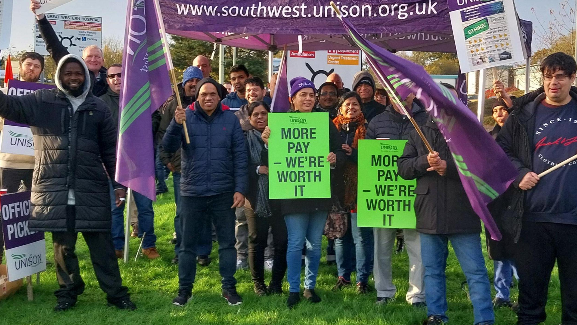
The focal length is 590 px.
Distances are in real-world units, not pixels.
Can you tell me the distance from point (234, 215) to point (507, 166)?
2.70m

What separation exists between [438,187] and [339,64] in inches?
368

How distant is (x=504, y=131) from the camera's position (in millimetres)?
4765

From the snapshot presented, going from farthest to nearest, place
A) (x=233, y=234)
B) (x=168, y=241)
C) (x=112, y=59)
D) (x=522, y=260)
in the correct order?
(x=112, y=59) → (x=168, y=241) → (x=233, y=234) → (x=522, y=260)

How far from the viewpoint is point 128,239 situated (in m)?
6.83

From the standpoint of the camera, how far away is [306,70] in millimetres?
13251

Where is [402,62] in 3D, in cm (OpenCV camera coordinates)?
(92, -80, 476)

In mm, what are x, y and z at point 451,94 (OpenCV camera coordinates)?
(1296, -542, 4709)

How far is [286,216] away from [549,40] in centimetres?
2541

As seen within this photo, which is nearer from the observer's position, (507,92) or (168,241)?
(507,92)

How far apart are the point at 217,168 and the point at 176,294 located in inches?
55.5

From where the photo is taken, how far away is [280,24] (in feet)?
20.8

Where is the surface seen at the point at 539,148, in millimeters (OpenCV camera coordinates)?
(1910, -106, 4523)

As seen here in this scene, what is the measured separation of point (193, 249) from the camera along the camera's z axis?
559 centimetres

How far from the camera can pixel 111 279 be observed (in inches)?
214

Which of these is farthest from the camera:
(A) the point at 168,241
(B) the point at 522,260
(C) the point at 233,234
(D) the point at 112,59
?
(D) the point at 112,59

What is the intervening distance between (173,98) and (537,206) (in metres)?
4.77

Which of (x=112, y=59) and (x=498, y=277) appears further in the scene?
(x=112, y=59)

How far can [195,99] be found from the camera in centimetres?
689

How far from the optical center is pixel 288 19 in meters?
6.39

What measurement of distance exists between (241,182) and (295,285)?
109 cm

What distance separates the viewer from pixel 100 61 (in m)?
6.95

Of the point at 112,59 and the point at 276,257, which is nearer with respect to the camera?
the point at 276,257
